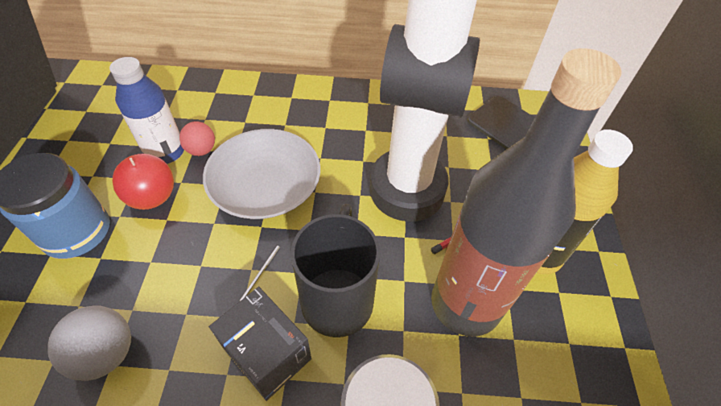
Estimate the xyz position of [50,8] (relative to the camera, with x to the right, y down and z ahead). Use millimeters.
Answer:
(-603, -378, 885)

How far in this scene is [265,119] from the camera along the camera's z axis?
633mm

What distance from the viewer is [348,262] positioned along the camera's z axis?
47.9cm

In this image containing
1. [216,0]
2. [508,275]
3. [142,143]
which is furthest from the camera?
[216,0]

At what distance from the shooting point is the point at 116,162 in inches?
22.88

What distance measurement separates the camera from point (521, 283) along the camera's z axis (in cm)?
36.7

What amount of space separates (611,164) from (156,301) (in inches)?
17.71

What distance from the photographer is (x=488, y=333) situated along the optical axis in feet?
1.517

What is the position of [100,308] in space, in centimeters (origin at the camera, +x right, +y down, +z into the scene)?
(-23.6, 9.6, 41.2)

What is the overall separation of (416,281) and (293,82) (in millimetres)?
361

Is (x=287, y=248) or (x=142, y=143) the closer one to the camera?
(x=287, y=248)

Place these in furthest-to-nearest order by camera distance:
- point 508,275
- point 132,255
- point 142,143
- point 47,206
point 142,143 > point 132,255 > point 47,206 > point 508,275

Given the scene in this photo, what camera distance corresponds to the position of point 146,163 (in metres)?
0.506

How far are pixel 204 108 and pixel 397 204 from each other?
32.2cm

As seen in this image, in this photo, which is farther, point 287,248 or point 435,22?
point 287,248

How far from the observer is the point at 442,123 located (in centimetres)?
44.5

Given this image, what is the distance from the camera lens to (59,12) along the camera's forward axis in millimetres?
891

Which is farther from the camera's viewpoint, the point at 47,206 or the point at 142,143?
the point at 142,143

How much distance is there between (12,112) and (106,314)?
13.27 inches

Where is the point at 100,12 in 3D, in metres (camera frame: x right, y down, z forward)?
(-0.504, -0.370, 0.885)

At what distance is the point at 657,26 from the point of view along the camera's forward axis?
2.102 m

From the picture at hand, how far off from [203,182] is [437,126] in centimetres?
27.6

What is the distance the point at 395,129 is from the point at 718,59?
373mm
